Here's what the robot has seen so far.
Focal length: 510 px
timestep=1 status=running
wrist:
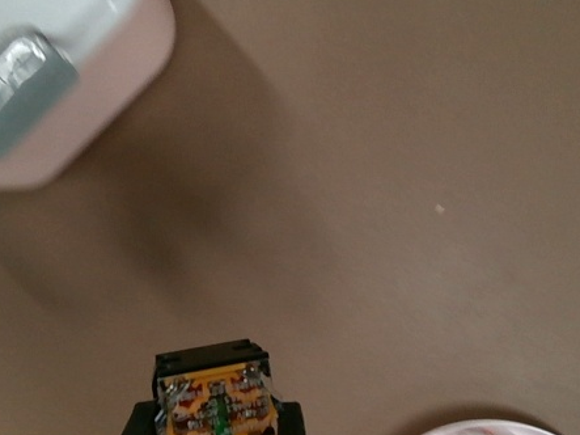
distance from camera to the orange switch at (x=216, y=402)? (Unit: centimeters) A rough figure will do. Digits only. 14
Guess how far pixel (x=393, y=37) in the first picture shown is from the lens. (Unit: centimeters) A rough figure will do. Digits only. 38
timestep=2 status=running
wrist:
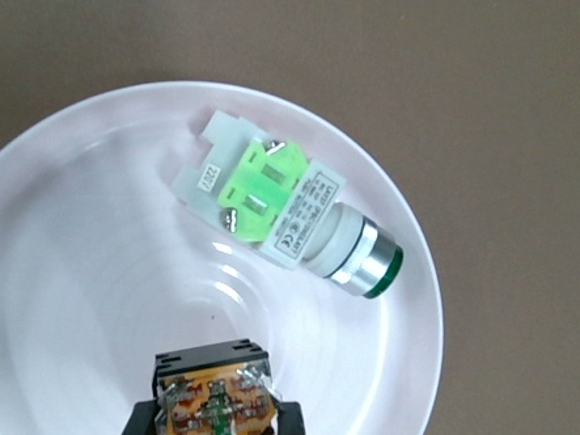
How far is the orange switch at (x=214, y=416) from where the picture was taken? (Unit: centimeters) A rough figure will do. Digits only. 14
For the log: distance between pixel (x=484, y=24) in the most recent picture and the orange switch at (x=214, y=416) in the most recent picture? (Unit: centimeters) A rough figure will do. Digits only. 19
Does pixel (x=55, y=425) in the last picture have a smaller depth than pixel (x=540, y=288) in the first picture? yes
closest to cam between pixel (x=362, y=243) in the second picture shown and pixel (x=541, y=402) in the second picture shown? pixel (x=362, y=243) in the second picture shown
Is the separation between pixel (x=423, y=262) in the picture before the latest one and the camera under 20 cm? no
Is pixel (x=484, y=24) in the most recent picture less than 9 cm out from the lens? no
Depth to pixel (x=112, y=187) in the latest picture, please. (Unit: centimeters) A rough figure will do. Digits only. 18
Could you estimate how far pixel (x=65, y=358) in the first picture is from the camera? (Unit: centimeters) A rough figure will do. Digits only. 39
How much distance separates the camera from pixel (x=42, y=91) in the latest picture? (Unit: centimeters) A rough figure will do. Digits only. 17
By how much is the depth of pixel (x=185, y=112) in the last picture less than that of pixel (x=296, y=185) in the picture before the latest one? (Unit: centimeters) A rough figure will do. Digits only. 21
